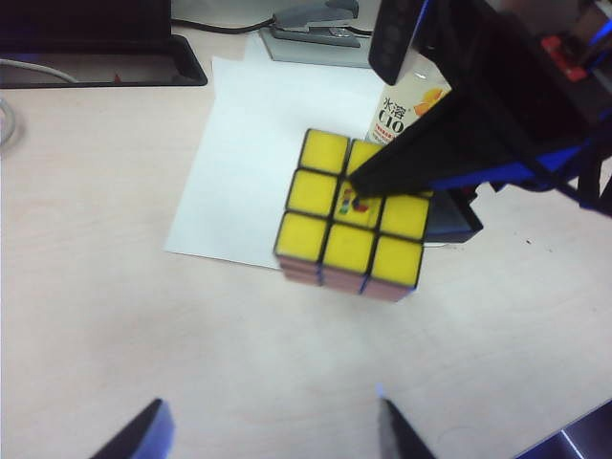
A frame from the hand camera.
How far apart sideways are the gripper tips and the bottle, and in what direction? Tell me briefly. Around 0.093 m right.
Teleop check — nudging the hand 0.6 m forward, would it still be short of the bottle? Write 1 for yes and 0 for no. 0
